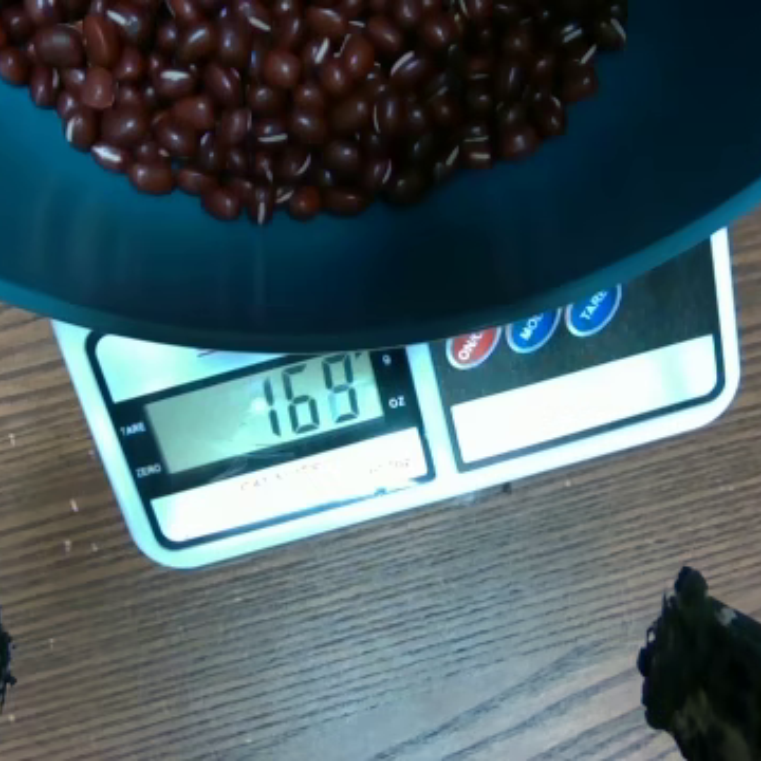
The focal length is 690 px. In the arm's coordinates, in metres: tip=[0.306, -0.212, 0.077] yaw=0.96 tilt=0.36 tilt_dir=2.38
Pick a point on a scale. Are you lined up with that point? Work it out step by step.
Scale: pixel (267, 447)
Going straight down, the gripper lands at: (322, 494)
Error right in the picture: about -0.013 m
Error up in the picture: about 0.012 m
Picture right, in the arm's axes = (cos(yaw), sin(yaw)) = (cos(0.96), sin(0.96)) = (0.574, 0.819)
Picture up, in the arm's axes = (-sin(yaw), cos(yaw)) = (-0.819, 0.574)
Move = error right * picture right + error up * picture up = -0.013 * (0.574, 0.819) + 0.012 * (-0.819, 0.574) = (-0.017, -0.004) m
Target = tip + move = (0.306, -0.212) + (-0.017, -0.004) = (0.289, -0.216) m
Length of the move = sqrt((-0.017)^2 + (-0.004)^2) = 0.017 m
Lined up (within 0.02 m)? 0.017 < 0.02, so yes
